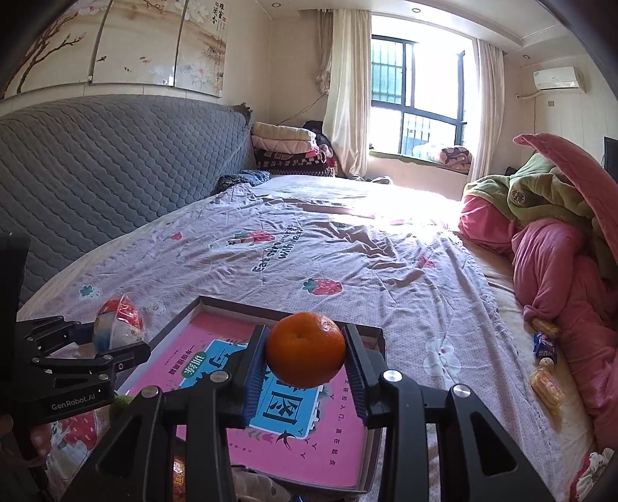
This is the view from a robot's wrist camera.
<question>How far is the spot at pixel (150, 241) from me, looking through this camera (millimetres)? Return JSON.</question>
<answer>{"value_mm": 597}</answer>
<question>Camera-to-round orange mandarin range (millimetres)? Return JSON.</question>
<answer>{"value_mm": 93}</answer>
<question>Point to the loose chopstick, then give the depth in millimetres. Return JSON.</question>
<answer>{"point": null, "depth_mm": null}</answer>
